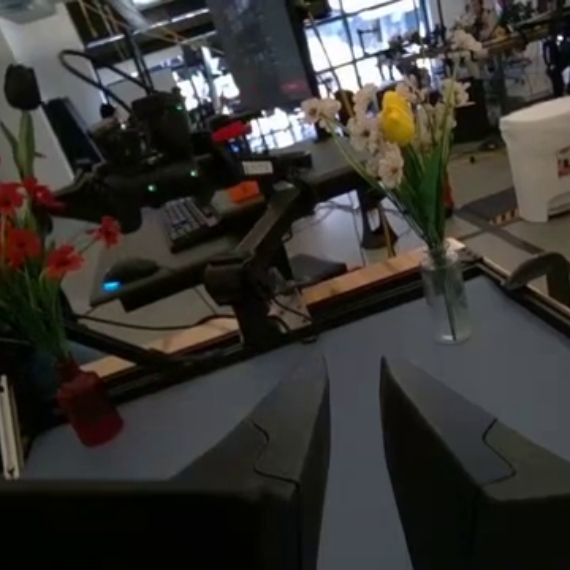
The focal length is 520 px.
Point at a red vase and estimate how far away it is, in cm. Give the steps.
Pixel: (91, 407)
Opposite edges: (64, 363), (106, 442)
Size in the image = sqrt((106 - 64)^2 + (442 - 363)^2) = 89 px
Actual size: about 12.5 cm
Distance from the camera = focal length * actual size / size in the image = 520 * 12.5 / 89 = 73.0 cm
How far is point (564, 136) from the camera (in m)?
2.80
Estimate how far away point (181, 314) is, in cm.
106.1
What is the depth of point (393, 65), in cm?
454.2
